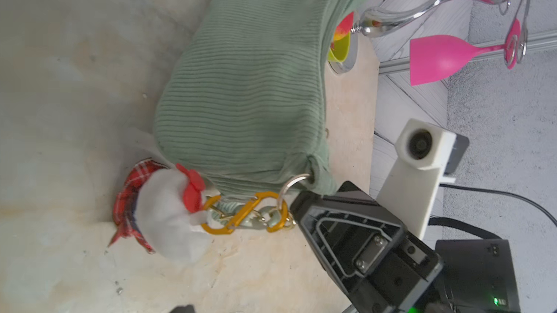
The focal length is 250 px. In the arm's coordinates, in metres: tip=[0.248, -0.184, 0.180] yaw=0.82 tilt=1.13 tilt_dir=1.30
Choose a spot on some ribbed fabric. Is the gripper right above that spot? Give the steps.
Ribbed fabric: at (239, 114)
Where the gripper would land: (97, 246)
Error right in the picture ≈ 0.045 m
Error up in the picture ≈ 0.085 m
Picture right, in the arm's axes = (cos(yaw), sin(yaw)) = (cos(0.82), sin(0.82)) = (0.682, 0.731)
Picture up, in the arm's axes = (-sin(yaw), cos(yaw)) = (-0.731, 0.682)
Move = error right * picture right + error up * picture up = 0.045 * (0.682, 0.731) + 0.085 * (-0.731, 0.682) = (-0.031, 0.091) m
Target = tip + move = (0.248, -0.184) + (-0.031, 0.091) = (0.217, -0.093) m
Distance to move = sqrt((-0.031)^2 + 0.091^2) = 0.096 m
Lined up (within 0.02 m)? 0.096 >= 0.02, so no
